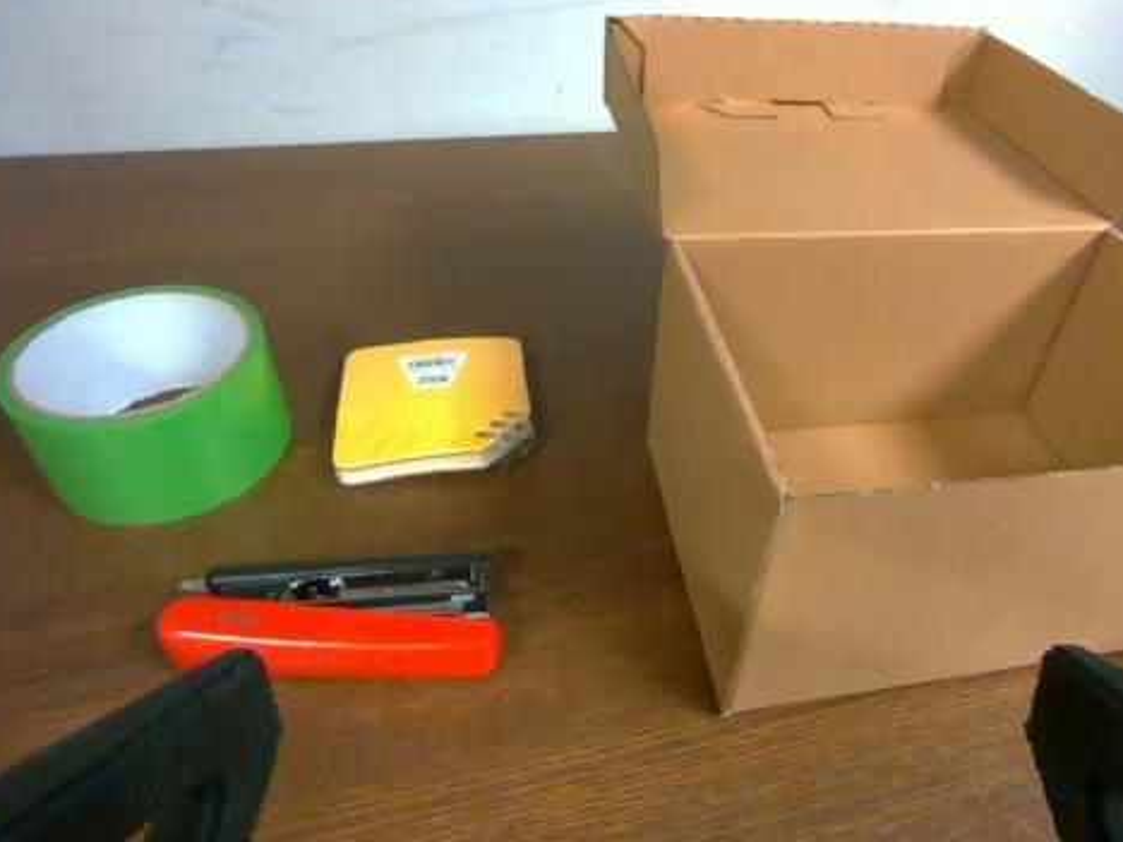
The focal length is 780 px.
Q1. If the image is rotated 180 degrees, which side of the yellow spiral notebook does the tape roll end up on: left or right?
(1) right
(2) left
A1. 1

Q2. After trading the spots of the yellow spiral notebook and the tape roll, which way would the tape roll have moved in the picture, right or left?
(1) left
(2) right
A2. 2

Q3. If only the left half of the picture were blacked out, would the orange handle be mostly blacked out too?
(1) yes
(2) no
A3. 1

